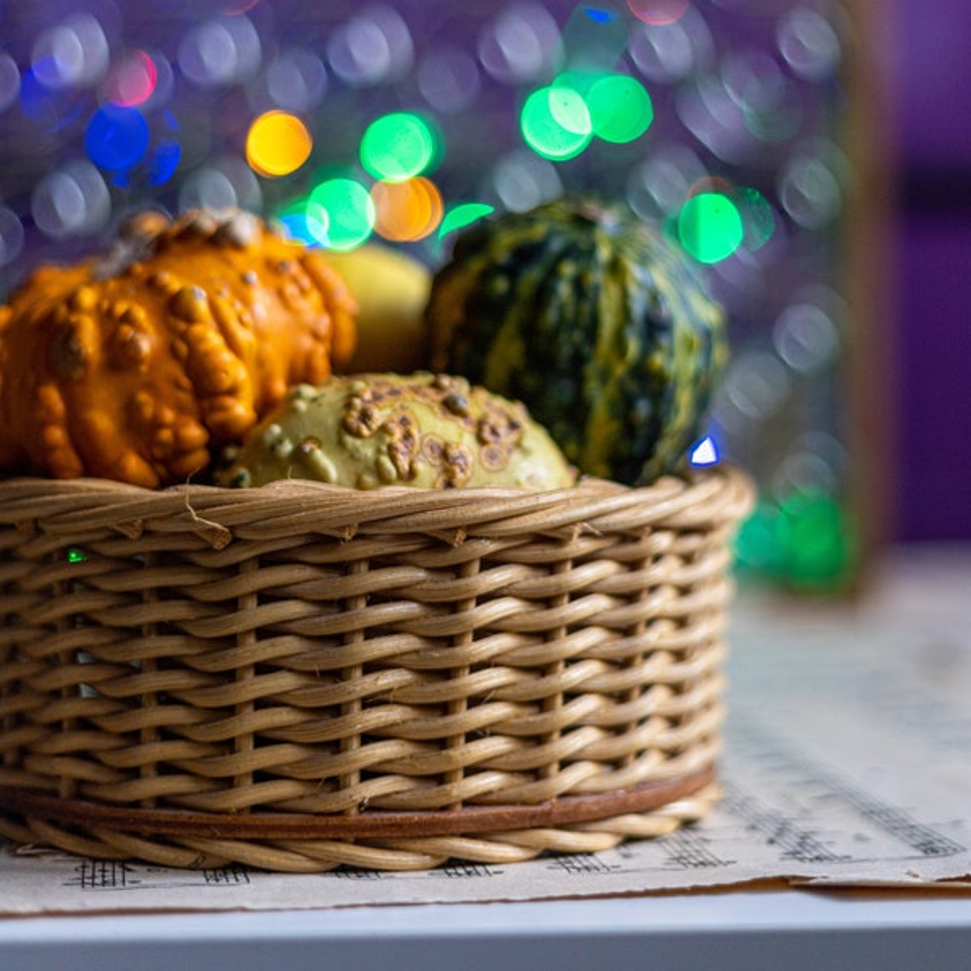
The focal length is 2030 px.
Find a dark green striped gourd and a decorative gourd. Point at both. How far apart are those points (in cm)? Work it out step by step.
Dark green striped gourd: pixel (583, 332), depth ~ 60.4 cm
Decorative gourd: pixel (397, 437), depth ~ 55.9 cm
Difference in the image plane ~ 6.3 cm
Depth difference = 60.4 - 55.9 = 4.5 cm
Total distance = sqrt(difference in the image plane**2 + depth difference**2) = sqrt(6.3**2 + 4.5**2) = 7.7 cm
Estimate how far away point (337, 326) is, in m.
0.587
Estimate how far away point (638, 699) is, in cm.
57.1
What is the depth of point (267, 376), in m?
0.573
